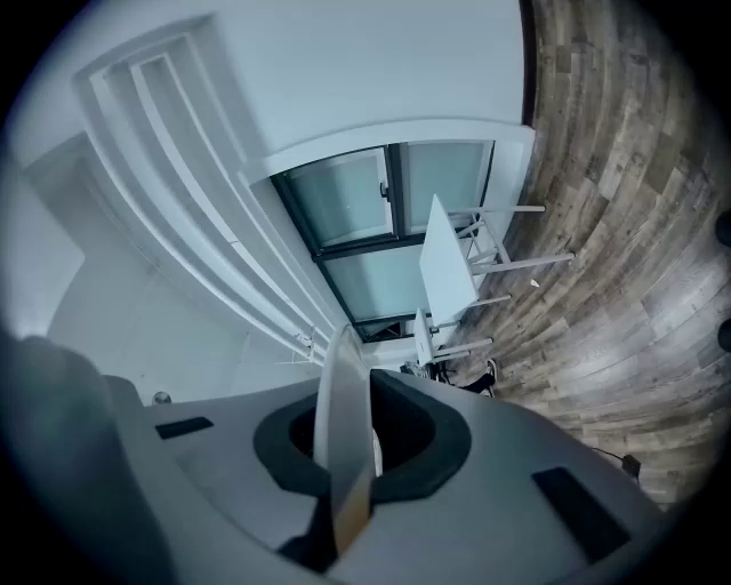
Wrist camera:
depth to the surface at (225, 290) - 0.85 m
excess range of the surface at (463, 315) relative to the surface at (276, 147) - 1.58 m
the surface at (420, 352) depth value - 2.07 m
estimated depth of the surface at (459, 217) - 1.46 m
far object the surface at (377, 358) vs the surface at (478, 283) - The surface at (377, 358)
Euclidean distance the surface at (478, 283) to the surface at (276, 147) - 2.16 m
